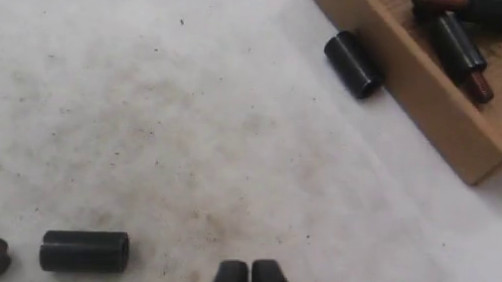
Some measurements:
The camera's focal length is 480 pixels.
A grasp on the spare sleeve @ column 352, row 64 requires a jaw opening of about 18 millimeters.
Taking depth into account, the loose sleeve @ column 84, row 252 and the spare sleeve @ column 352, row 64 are 158 millimeters apart.
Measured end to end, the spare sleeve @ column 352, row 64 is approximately 36 millimeters.
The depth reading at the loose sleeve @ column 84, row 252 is 205 millimeters.
